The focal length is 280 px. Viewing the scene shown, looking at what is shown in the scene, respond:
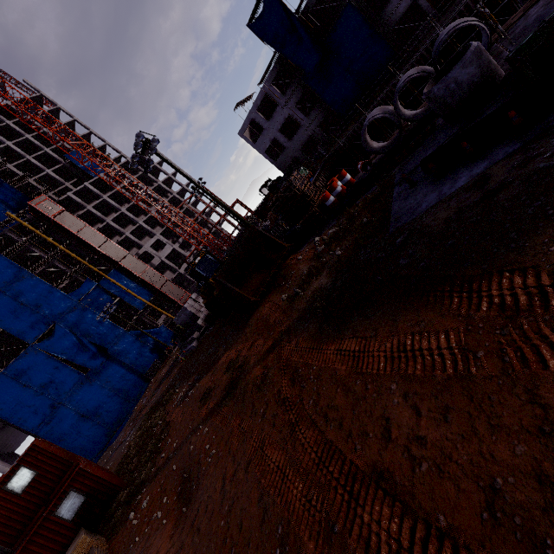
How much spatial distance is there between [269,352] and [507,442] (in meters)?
7.14

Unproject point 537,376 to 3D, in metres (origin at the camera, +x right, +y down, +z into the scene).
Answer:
(2.72, 1.04, 2.89)

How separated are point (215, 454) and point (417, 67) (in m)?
15.5

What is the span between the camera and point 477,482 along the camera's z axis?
2.74m

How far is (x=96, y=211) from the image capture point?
52.5m

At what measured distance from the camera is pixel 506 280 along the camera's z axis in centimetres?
380

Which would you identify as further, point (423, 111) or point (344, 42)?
point (344, 42)

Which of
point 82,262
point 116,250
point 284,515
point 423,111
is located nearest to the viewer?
point 284,515

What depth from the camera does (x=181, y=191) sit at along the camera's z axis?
223ft

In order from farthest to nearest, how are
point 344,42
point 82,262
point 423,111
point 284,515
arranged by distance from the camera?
point 82,262, point 344,42, point 423,111, point 284,515

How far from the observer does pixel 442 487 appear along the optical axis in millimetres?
2951

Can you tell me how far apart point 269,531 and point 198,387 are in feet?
33.7

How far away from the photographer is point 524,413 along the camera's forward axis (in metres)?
2.78

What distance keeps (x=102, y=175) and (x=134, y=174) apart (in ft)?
32.9

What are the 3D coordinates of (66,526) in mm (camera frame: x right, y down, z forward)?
(-9619, 11396, 12641)

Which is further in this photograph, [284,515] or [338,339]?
[338,339]

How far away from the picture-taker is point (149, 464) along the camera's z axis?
12.6 meters

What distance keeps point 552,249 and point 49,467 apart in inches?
871

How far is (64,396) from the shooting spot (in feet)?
122

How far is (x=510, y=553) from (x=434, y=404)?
4.81 feet

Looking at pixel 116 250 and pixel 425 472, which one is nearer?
pixel 425 472

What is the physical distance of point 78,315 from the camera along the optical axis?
42000 millimetres

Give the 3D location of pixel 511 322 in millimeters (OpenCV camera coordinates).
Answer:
(2888, 560, 3416)
